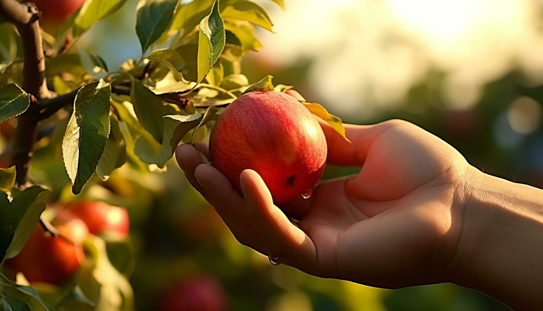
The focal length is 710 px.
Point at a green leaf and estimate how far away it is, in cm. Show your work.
Location: (86, 133)
Endpoints: (74, 193), (97, 82)
Apparent span = sqrt((97 - 74)^2 + (193 - 82)^2) = 113 px
Real span ≈ 6.4 cm
Distance = focal length * real span / apparent span = 710 * 6.4 / 113 = 40.2 cm
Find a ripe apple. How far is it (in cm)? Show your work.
Location: (269, 143)
Endpoints: (218, 119), (323, 168)
Apparent span = sqrt((323 - 218)^2 + (168 - 119)^2) = 116 px
Real span ≈ 7.4 cm
Distance = focal length * real span / apparent span = 710 * 7.4 / 116 = 45.3 cm
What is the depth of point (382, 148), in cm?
54.1
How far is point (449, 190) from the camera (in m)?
0.490
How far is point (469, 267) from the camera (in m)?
0.479
